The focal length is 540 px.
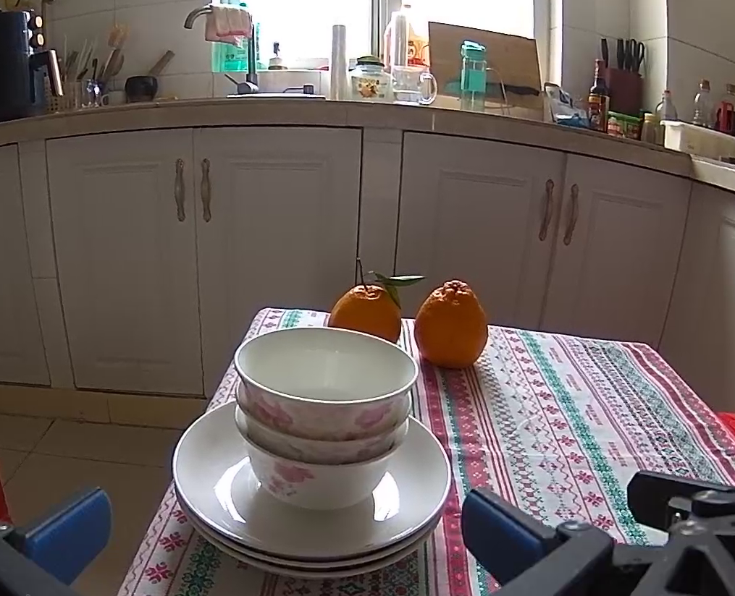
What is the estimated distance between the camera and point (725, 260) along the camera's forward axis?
1054 mm

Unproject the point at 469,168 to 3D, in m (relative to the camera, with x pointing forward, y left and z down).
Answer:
(1.174, -0.232, -0.290)

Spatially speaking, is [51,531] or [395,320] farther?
[395,320]

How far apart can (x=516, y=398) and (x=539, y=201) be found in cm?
77.9

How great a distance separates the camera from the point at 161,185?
1146mm

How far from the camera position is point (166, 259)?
1.205 meters

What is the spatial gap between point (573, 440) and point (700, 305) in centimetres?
93.7

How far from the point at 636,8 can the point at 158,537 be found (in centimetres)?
192.1

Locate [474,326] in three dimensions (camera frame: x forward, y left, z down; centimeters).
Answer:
(57.0, -11.5, 2.9)

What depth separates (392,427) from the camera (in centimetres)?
29.9

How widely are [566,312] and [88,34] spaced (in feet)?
5.340

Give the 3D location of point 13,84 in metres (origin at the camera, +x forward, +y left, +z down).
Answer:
(1.063, 0.848, -0.572)

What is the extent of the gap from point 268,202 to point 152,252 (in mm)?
301

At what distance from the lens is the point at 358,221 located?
120.4cm

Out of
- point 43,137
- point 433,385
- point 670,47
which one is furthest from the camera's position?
point 670,47

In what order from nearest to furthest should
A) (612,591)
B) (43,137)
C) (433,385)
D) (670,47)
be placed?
(612,591) < (433,385) < (43,137) < (670,47)

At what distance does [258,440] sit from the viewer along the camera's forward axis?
294 mm

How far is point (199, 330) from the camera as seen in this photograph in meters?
1.270

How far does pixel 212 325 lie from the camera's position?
4.160 ft

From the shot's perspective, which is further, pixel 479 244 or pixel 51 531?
pixel 479 244

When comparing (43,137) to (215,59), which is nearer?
(43,137)

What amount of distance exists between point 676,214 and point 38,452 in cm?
177.0

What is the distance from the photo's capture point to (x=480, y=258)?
1.244 m
